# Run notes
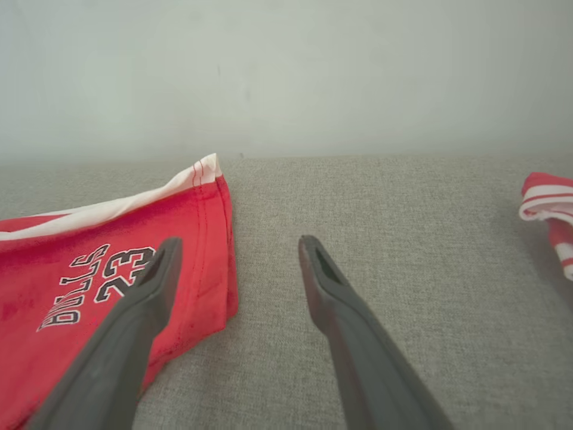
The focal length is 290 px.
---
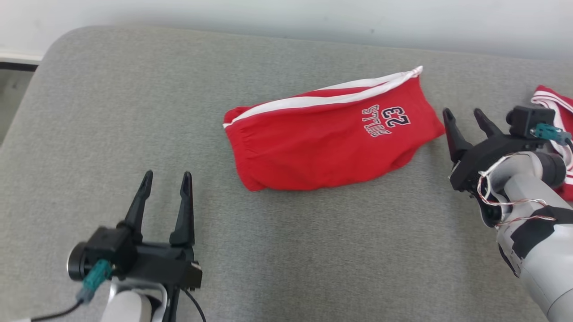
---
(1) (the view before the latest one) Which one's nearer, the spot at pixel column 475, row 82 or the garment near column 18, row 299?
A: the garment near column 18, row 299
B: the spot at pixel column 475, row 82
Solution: A
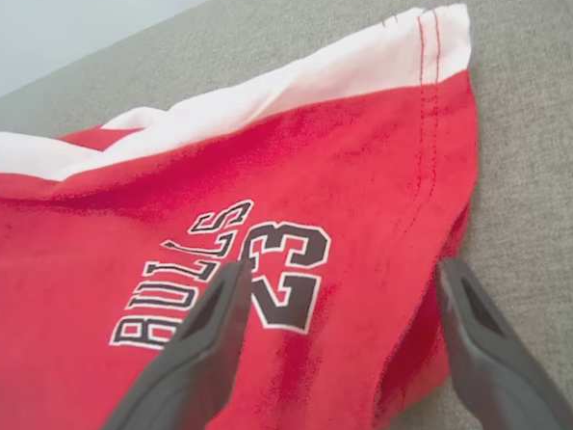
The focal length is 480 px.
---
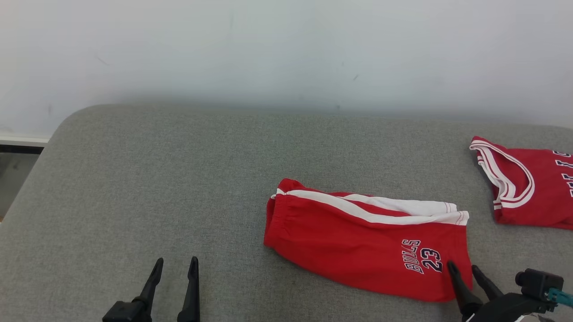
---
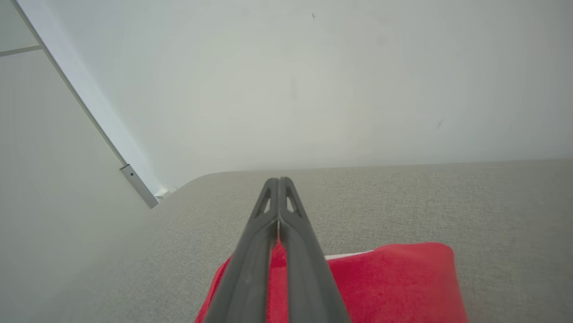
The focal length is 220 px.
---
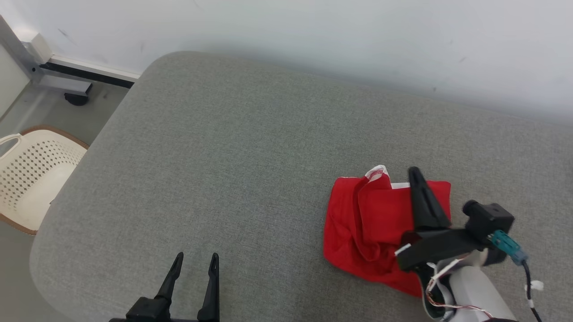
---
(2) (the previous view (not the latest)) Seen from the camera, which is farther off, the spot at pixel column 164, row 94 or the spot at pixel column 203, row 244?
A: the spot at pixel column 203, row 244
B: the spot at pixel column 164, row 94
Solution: B
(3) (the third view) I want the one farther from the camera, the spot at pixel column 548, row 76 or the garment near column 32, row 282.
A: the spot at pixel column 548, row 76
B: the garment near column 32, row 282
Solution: B
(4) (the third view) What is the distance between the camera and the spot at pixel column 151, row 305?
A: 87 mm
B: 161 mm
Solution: B
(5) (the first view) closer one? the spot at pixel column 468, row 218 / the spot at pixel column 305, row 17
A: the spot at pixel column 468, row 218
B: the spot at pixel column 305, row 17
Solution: A
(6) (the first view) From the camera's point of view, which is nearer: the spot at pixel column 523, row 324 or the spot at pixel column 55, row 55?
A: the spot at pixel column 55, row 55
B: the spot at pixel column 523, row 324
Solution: B
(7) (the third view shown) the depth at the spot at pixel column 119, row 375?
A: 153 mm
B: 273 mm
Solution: A
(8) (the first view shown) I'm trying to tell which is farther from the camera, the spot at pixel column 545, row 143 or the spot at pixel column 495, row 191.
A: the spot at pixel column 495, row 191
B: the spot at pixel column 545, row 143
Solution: B
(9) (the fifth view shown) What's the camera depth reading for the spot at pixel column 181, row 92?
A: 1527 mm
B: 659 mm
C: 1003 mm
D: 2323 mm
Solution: B
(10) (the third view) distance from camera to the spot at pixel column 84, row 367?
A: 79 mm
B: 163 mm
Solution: B
